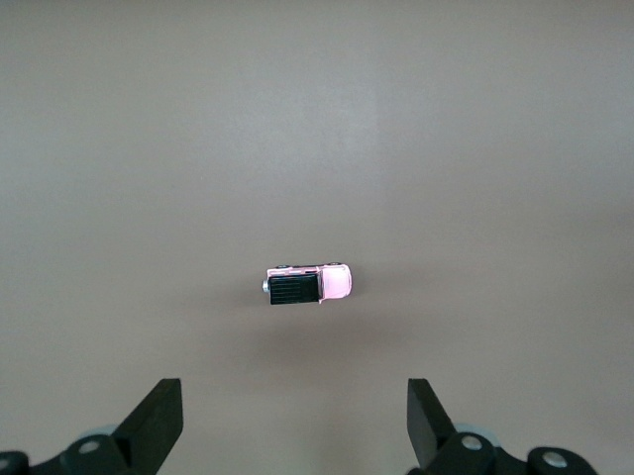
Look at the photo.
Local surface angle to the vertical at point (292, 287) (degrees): 89°
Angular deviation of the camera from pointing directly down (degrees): 7°
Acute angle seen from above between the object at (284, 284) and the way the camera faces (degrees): 86°
